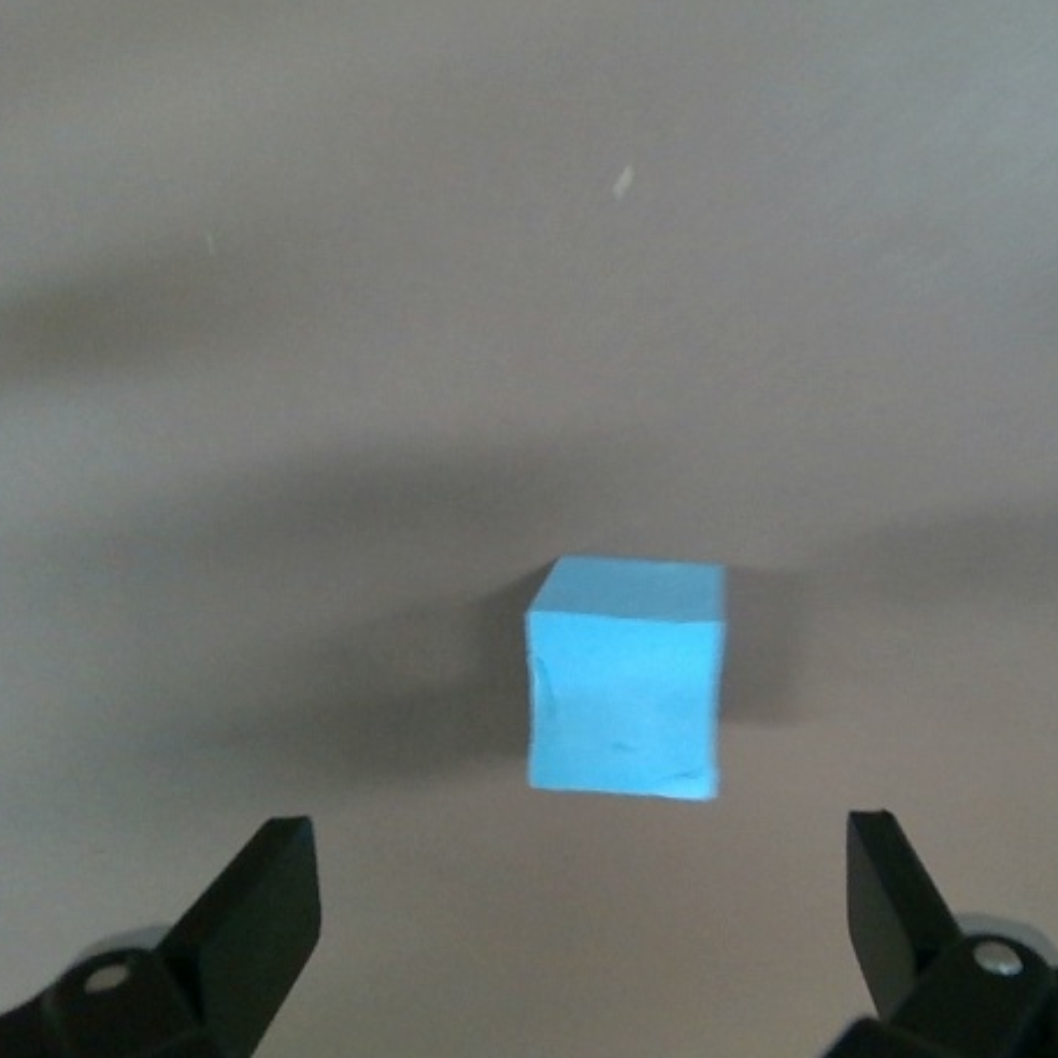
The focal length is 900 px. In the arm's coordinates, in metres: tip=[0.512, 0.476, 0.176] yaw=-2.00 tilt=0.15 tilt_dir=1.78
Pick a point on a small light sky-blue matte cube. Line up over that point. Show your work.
Small light sky-blue matte cube: at (624, 628)
Going straight down, the gripper lands at: (646, 632)
Error right in the image ≈ -0.007 m
Error up in the image ≈ 0.001 m
Image right, in the arm's axes = (cos(yaw), sin(yaw)) = (cos(-2.00), sin(-2.00)) = (-0.416, -0.909)
Image up, in the arm's axes = (-sin(yaw), cos(yaw)) = (0.909, -0.416)
Move = error right · image right + error up · image up = -0.007 · (-0.416, -0.909) + 0.001 · (0.909, -0.416) = (0.004, 0.006) m
New position = tip + move = (0.512, 0.476) + (0.004, 0.006) = (0.516, 0.482) m
Distance to move = √(0.004² + 0.006²) = 0.007 m
Lined up to begin with (within 0.02 m)? 0.007 < 0.02, so yes
